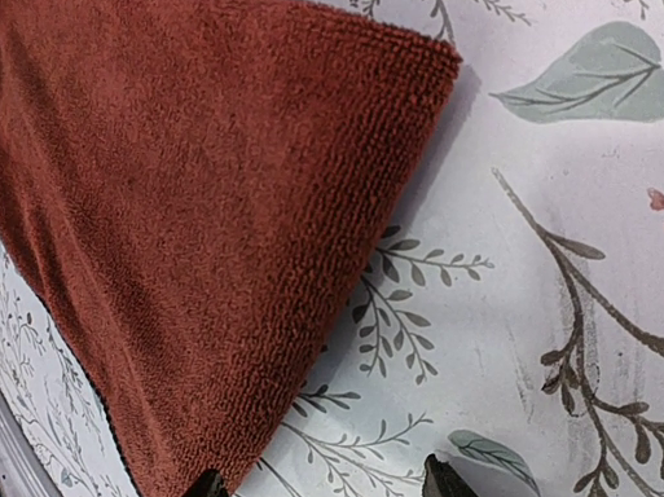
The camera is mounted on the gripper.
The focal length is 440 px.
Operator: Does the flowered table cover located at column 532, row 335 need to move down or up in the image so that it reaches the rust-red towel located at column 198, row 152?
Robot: up
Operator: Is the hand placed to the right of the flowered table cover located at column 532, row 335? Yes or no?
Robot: no
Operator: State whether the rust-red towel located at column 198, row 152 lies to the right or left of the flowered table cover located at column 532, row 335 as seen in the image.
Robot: left
